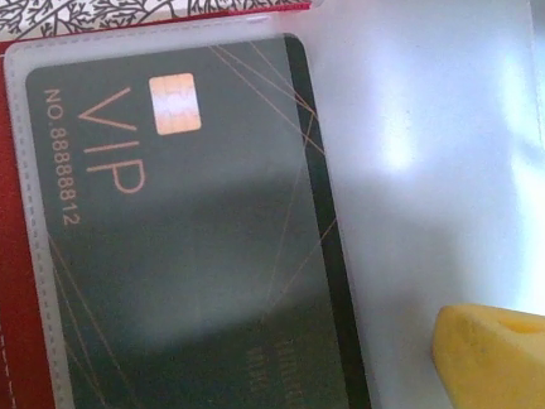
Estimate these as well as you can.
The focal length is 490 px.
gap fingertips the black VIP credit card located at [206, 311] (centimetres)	0.6
